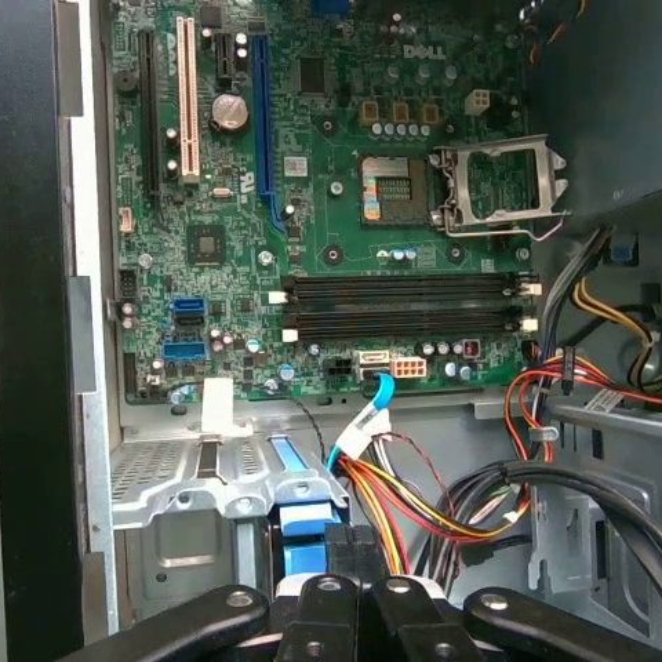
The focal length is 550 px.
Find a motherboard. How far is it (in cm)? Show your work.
Position in the image: (293, 262)
Edge pixels: (116, 202), (456, 190)
Apparent span = sqrt((456 - 116)^2 + (202 - 190)^2) = 340 px
Real span: about 19.2 cm
Depth = focal length * real span / apparent span = 550 * 19.2 / 340 = 31.1 cm
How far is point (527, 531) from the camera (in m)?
0.339
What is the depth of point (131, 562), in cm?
30.7
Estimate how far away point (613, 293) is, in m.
0.354
